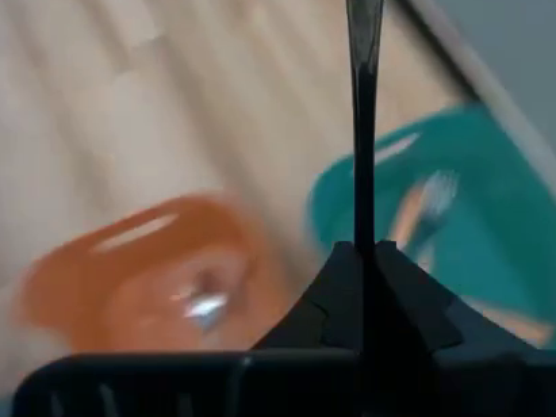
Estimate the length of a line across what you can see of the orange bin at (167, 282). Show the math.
Real span: about 21.4 cm
Edges: (28, 277), (283, 270)
Span in the image = sqrt((283 - 28)^2 + (277 - 270)^2) = 255 px
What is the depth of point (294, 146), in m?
0.479
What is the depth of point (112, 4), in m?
0.520
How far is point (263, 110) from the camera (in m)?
0.490
